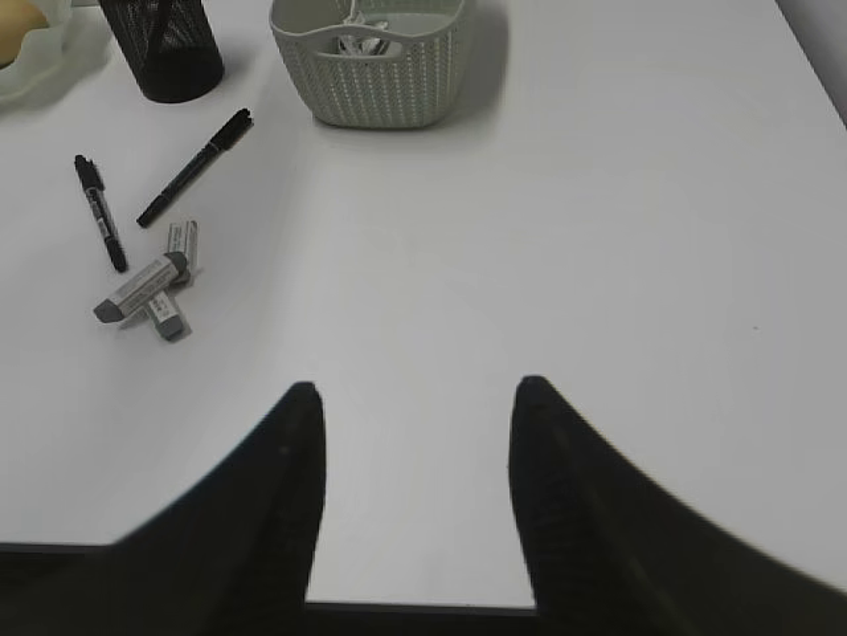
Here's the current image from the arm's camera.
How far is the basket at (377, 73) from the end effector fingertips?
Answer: ~406 mm.
